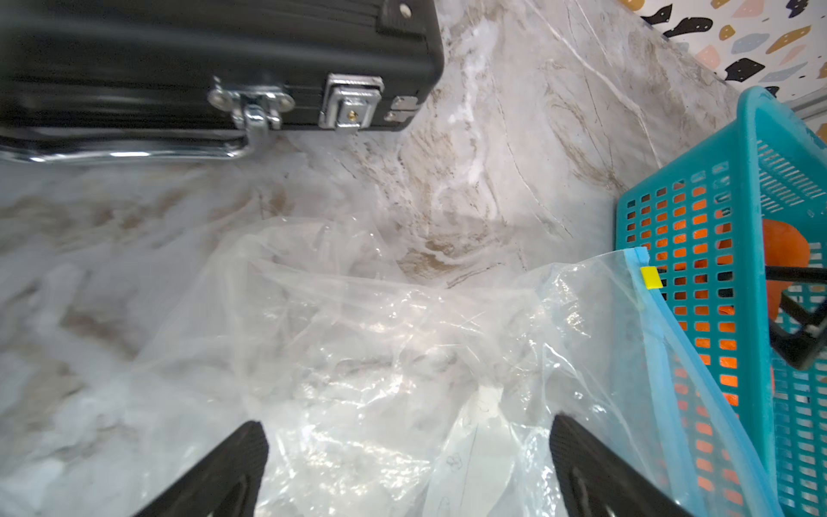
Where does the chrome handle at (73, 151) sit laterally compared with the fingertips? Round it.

left by 0.15 m

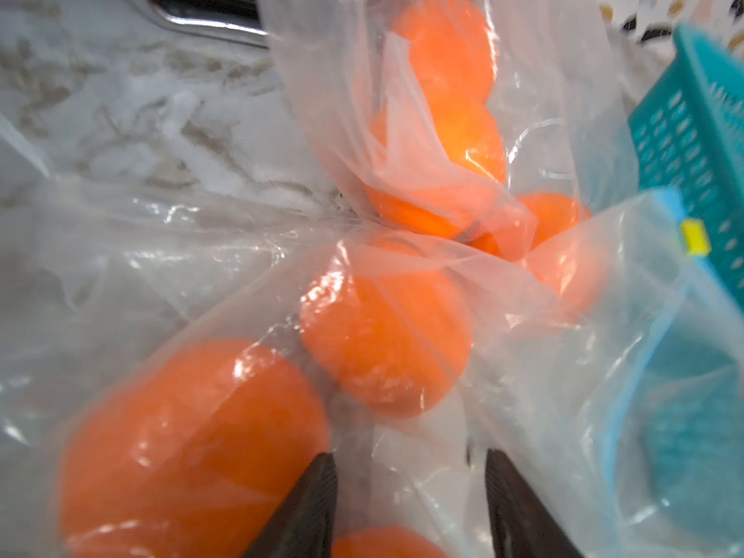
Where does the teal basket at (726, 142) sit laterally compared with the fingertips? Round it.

right by 0.18 m

